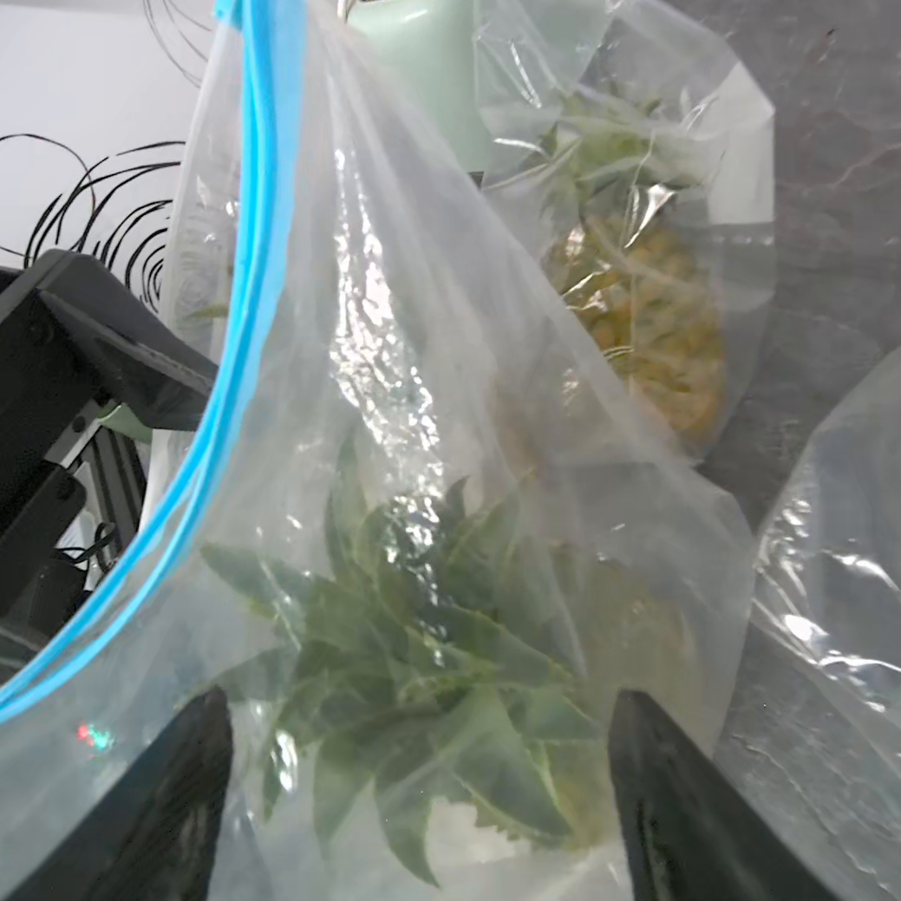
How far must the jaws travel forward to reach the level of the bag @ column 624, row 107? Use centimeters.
25 cm
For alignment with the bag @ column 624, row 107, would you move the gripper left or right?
right
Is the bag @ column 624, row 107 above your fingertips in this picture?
yes
